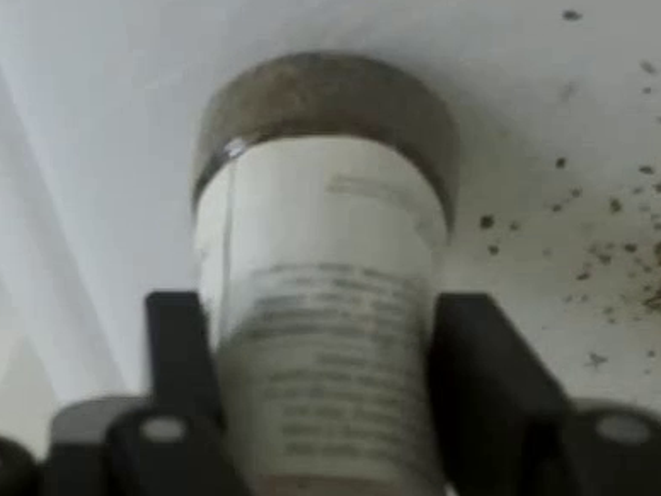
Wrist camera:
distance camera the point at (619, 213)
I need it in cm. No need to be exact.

The range from the camera to the point at (619, 213) is 23 cm.

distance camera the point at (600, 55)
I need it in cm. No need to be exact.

The range from the camera to the point at (600, 55) is 21 cm.

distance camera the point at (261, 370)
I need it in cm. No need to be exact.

The range from the camera to the point at (261, 370) is 16 cm.

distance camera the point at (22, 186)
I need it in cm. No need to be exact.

The range from the camera to the point at (22, 186) is 25 cm.

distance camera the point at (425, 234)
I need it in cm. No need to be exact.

The range from the camera to the point at (425, 234) is 19 cm.

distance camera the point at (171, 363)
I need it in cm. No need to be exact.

The range from the camera to the point at (171, 363) is 14 cm.

